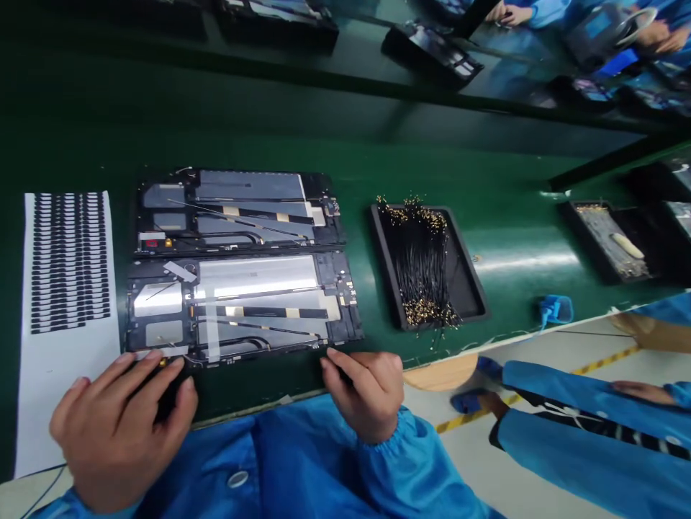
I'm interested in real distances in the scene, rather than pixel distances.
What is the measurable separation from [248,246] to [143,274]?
0.11m

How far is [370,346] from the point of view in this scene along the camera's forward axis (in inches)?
11.81

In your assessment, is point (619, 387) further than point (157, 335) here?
Yes

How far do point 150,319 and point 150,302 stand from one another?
0.072 feet

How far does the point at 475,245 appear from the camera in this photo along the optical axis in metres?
0.45

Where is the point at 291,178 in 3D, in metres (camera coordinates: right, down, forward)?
(-0.078, -0.152, 0.316)

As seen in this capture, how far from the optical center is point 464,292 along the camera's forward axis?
0.38 meters

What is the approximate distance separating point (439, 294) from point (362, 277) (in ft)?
0.39

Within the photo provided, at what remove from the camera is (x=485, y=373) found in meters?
1.28

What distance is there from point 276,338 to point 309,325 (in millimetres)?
42

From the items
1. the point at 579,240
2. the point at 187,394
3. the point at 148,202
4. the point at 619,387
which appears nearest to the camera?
the point at 187,394

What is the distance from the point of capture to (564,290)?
48.8cm

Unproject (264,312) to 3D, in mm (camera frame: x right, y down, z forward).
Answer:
(-93, 80, 246)

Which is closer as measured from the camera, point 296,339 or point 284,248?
point 296,339

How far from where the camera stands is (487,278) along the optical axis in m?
0.42

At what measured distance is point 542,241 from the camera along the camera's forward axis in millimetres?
534

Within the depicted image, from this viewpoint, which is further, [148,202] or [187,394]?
[148,202]

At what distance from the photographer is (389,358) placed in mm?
255

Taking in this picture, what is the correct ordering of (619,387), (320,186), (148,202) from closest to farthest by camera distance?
(148,202) < (320,186) < (619,387)

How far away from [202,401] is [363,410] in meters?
0.16

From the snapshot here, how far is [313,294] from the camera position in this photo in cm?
27.3

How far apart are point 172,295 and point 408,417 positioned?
1.099 ft

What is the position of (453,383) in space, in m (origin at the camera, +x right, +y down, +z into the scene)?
(0.296, 0.461, 0.675)
